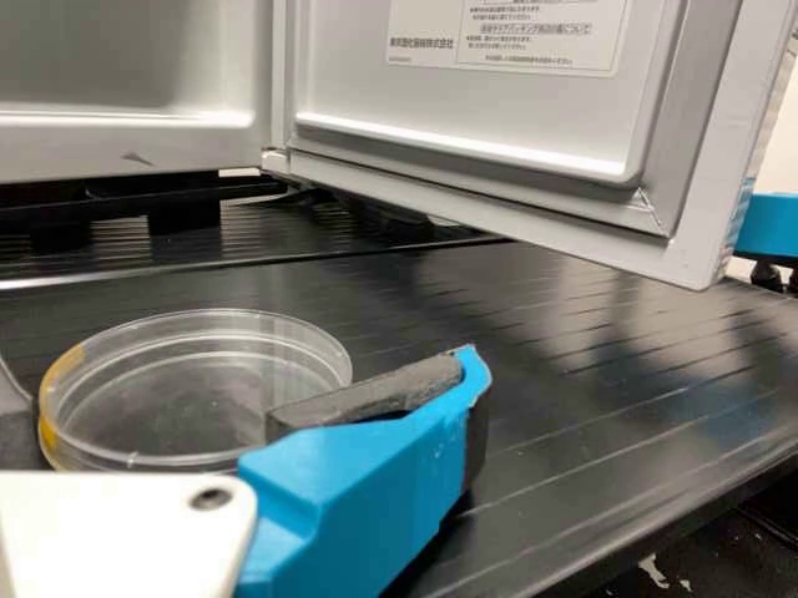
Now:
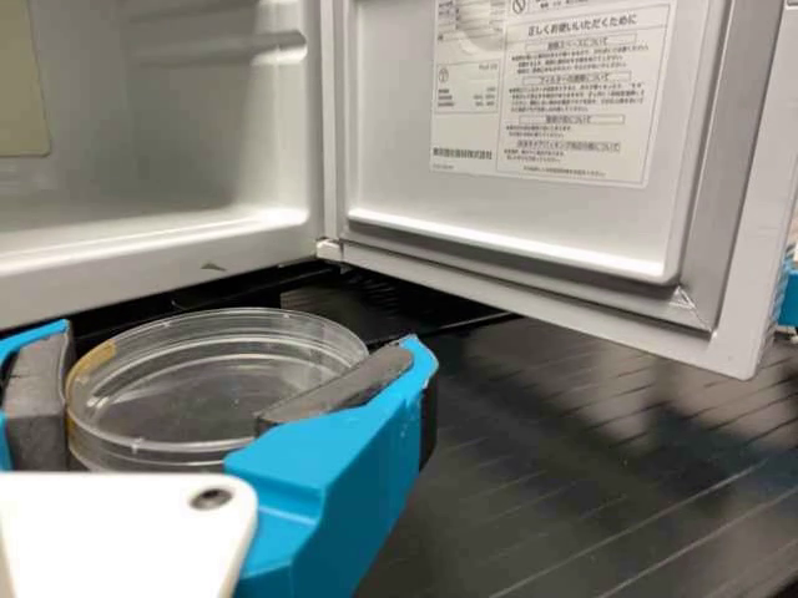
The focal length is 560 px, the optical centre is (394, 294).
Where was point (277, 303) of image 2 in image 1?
[216, 216]
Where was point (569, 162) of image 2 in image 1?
[535, 49]
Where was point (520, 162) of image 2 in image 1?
[482, 51]
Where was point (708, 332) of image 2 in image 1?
[666, 237]
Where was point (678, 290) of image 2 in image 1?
[639, 192]
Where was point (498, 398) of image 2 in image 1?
[440, 309]
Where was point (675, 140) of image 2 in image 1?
[650, 19]
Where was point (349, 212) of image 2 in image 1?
[298, 115]
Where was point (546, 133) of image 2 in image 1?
[513, 16]
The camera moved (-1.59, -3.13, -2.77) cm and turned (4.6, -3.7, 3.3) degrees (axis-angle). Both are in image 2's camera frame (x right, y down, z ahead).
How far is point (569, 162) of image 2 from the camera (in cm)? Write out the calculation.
Match in image 1: (535, 49)
Lens distortion: small
Corrected for the turn = (535, 49) rotated by (-4.6, 3.7, -3.3) degrees = (556, 89)
Shift in y = 89 - 162 = -73 px
Pixels from centre = 89 - 294 = -205 px
Depth = (focal length * move down - pixels from centre * move ahead) / shift = (560 * (-3.13) - (-205) * (-2.77)) / (-73) = (-1752.8 - 567.85) / (-73) = -2320.65 / (-73) = 31.8 cm
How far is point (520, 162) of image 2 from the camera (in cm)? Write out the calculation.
Match in image 1: (482, 51)
Lens distortion: small
Corrected for the turn = (482, 51) rotated by (-4.6, 3.7, -3.3) degrees = (503, 95)
Shift in y = 95 - 162 = -67 px
Pixels from centre = 95 - 294 = -199 px
Depth = (focal length * move down - pixels from centre * move ahead) / shift = (560 * (-3.13) - (-199) * (-2.77)) / (-67) = (-1752.8 - 551.23) / (-67) = -2304.03 / (-67) = 34.4 cm
